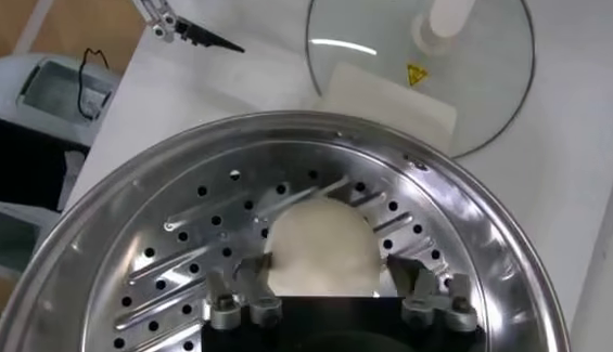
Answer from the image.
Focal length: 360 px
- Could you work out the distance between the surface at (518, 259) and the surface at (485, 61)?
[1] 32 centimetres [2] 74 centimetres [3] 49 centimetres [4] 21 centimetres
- 1
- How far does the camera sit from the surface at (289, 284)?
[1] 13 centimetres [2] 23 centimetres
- 2
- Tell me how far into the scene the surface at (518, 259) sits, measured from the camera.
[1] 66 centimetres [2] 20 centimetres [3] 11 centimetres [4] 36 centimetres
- 2
